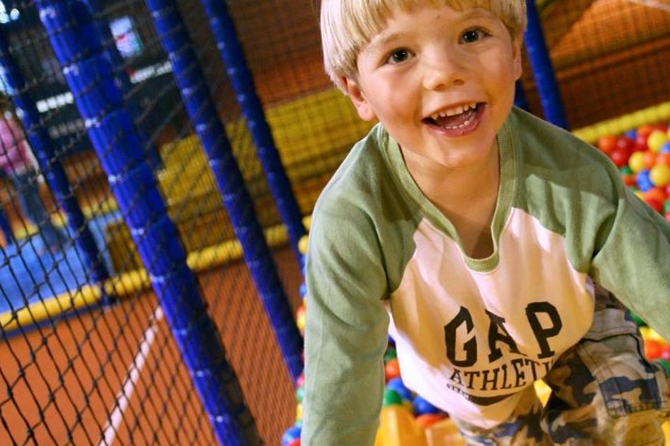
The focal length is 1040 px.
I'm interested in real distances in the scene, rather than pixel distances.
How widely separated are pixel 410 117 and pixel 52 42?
118cm

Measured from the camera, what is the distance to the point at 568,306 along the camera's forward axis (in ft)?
3.98

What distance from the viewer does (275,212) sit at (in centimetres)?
535

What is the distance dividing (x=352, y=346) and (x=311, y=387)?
0.06 m

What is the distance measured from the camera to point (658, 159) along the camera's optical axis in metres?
3.74

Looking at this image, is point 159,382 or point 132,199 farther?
point 159,382

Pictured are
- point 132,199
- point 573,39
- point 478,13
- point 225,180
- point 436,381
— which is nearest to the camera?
point 478,13

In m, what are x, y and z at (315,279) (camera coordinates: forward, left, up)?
(1.15, 0.02, -0.06)

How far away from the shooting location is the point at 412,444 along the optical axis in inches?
85.1

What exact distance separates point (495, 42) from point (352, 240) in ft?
0.86

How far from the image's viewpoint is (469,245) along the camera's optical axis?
46.5 inches

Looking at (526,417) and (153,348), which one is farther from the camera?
(153,348)

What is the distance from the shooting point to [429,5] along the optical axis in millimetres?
1058

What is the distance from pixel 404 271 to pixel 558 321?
201 mm

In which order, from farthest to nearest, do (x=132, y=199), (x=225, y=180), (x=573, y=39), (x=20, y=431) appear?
1. (x=573, y=39)
2. (x=20, y=431)
3. (x=225, y=180)
4. (x=132, y=199)

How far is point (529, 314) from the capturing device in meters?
1.20

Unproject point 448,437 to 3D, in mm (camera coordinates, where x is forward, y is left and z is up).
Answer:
(2266, -248, -473)

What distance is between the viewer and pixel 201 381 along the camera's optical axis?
7.12ft

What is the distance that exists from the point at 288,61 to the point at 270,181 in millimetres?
5848

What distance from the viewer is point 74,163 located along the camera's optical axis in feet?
20.9

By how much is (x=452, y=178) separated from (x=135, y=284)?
12.4 feet

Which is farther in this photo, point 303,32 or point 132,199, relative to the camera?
point 303,32

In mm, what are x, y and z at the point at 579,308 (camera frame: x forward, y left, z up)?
(1224, -293, -102)
